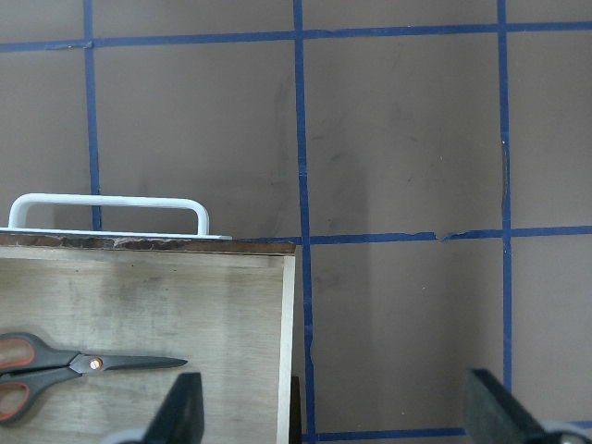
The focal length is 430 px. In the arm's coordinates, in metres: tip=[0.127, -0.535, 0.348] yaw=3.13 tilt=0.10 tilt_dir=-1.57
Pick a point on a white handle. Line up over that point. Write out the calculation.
White handle: pixel (17, 219)
Spot straight below the gripper: (310, 274)
Offset right in the picture ~ -0.249 m
Offset up in the picture ~ 0.068 m
Picture right, in the arm's axes = (cos(yaw), sin(yaw)) = (cos(3.13), sin(3.13)) = (-1.000, 0.012)
Picture up, in the arm's axes = (-sin(yaw), cos(yaw)) = (-0.012, -1.000)
Move = offset right * picture right + offset up * picture up = -0.249 * (-1.000, 0.012) + 0.068 * (-0.012, -1.000) = (0.248, -0.071) m
New position = tip + move = (0.127, -0.535) + (0.248, -0.071) = (0.375, -0.606) m
Length of the move = sqrt(0.248**2 + (-0.071)**2) = 0.258 m
Lined up already (within 0.02 m)? 0.258 >= 0.02, so no
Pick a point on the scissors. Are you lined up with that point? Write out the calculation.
Scissors: pixel (31, 365)
Spot straight below the gripper: (310, 274)
Offset right in the picture ~ -0.244 m
Offset up in the picture ~ -0.058 m
Picture right, in the arm's axes = (cos(yaw), sin(yaw)) = (cos(3.13), sin(3.13)) = (-1.000, 0.012)
Picture up, in the arm's axes = (-sin(yaw), cos(yaw)) = (-0.012, -1.000)
Move = offset right * picture right + offset up * picture up = -0.244 * (-1.000, 0.012) + (-0.058) * (-0.012, -1.000) = (0.245, 0.055) m
New position = tip + move = (0.127, -0.535) + (0.245, 0.055) = (0.372, -0.480) m
Length of the move = sqrt(0.245**2 + 0.055**2) = 0.251 m
Lined up (within 0.02 m)? 0.251 >= 0.02, so no
